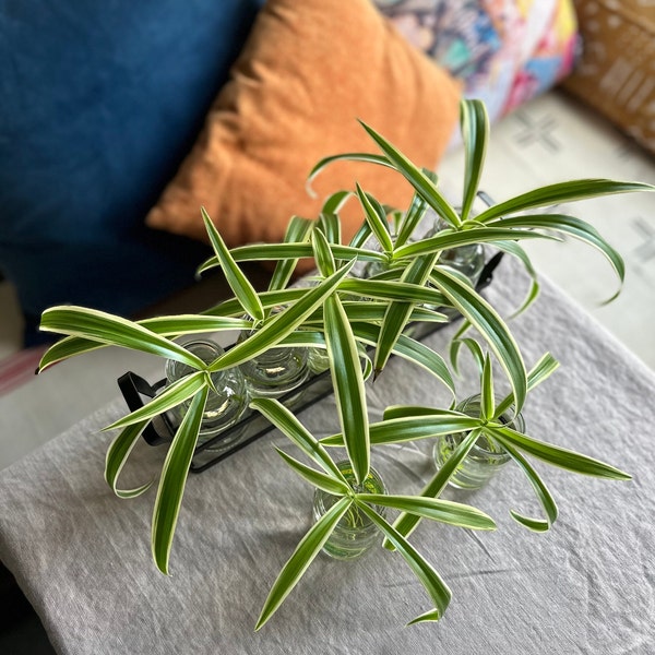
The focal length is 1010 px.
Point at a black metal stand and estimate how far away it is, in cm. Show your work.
Pixel: (252, 419)
Opposite edges: (147, 442), (491, 278)
Span in the image = sqrt((491 - 147)^2 + (442 - 278)^2) = 381 px
True span ≈ 30.4 cm
Depth = focal length * true span / span in the image = 1010 * 30.4 / 381 = 80.6 cm
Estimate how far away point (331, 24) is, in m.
1.04
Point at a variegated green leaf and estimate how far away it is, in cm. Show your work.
Pixel: (347, 384)
Opposite edges: (334, 295), (365, 478)
Span in the image = sqrt((365 - 334)^2 + (478 - 295)^2) = 186 px
True span ≈ 12.4 cm
Depth = focal length * true span / span in the image = 1010 * 12.4 / 186 = 67.3 cm
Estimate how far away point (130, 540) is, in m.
0.77
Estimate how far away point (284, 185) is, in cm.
104.1
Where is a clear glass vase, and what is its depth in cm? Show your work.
Pixel: (217, 400)
Opposite edges: (193, 340), (230, 445)
Span in the image = sqrt((230 - 193)^2 + (445 - 340)^2) = 111 px
True span ≈ 8.5 cm
Depth = focal length * true span / span in the image = 1010 * 8.5 / 111 = 77.3 cm
